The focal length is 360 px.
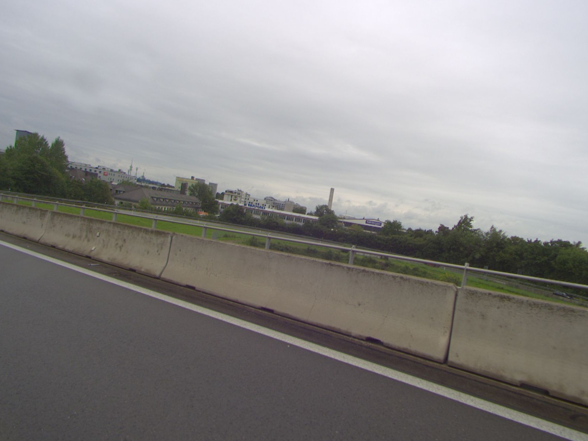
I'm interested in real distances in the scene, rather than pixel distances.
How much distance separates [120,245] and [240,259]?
4012 mm

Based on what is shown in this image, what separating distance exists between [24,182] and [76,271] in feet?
289

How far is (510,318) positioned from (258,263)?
13.6 ft

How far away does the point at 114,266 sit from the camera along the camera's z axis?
9.06 m

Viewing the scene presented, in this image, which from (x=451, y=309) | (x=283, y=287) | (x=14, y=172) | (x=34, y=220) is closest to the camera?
(x=451, y=309)

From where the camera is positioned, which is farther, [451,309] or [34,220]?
[34,220]

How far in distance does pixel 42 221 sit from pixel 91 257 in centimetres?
351

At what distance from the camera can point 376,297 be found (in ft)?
17.8

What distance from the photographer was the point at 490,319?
452 cm

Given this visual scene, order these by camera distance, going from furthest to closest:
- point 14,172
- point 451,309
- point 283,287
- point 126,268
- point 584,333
point 14,172, point 126,268, point 283,287, point 451,309, point 584,333

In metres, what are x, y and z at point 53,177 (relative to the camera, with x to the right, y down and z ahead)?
(-52.71, -8.99, 83.12)

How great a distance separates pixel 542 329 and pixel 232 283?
16.5ft

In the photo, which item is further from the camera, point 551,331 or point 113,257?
point 113,257

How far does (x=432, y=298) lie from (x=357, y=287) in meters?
1.14

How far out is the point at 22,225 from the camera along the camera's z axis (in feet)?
41.8

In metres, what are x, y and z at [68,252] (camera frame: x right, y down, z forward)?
(-6.21, 0.86, 10.39)

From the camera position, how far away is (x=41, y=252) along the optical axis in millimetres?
10146

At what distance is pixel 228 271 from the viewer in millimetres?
7116

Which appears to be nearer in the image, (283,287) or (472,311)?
(472,311)

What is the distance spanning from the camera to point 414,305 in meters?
5.08

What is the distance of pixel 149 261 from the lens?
8.50 meters

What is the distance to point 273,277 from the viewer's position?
21.3 ft

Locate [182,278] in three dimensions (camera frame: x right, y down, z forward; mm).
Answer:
(-2311, 1155, 7691)
